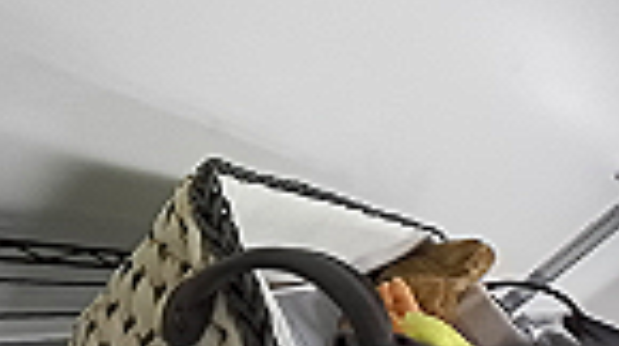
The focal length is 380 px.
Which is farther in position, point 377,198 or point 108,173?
point 377,198

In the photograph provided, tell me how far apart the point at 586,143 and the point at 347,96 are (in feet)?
2.449

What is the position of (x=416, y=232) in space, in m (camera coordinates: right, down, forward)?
(0.127, 0.072, 0.464)

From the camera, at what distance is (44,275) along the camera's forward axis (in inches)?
15.81

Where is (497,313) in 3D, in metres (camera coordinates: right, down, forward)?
(0.215, 0.162, 0.445)

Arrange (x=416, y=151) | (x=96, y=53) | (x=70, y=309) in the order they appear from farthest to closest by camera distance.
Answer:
(x=416, y=151), (x=70, y=309), (x=96, y=53)

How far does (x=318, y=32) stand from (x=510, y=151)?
53.8 centimetres

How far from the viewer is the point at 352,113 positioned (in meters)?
0.486

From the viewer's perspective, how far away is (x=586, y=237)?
1.603 metres

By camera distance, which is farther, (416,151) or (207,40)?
(416,151)

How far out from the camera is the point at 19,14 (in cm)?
25.4

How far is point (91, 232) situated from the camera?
404 mm

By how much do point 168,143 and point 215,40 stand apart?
0.115 meters

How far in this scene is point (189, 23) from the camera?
1.049 ft

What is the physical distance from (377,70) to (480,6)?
0.145 metres

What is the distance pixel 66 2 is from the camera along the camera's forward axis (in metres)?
0.265

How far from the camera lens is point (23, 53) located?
0.886 ft

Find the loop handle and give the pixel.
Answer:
[288,262]
